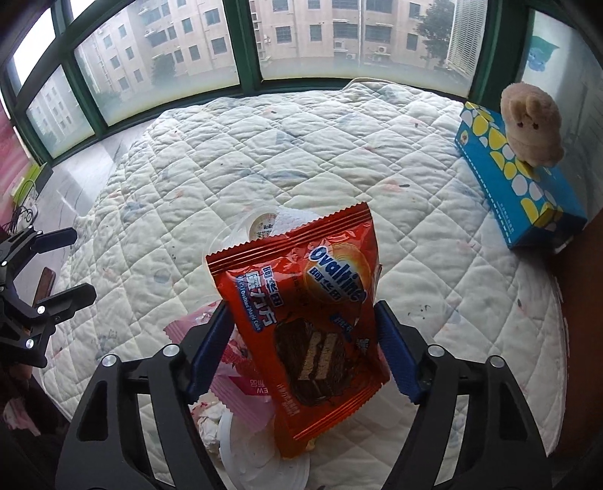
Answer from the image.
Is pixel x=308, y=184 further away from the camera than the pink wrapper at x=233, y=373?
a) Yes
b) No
a) Yes

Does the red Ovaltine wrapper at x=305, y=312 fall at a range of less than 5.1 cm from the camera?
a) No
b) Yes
a) No

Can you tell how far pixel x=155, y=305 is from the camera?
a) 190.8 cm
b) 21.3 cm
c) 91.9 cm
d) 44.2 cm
b) 21.3 cm

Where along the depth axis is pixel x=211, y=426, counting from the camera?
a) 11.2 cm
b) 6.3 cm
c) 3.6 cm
a) 11.2 cm

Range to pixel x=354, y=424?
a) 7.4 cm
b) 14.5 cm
b) 14.5 cm

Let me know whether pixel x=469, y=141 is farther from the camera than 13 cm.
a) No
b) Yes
b) Yes

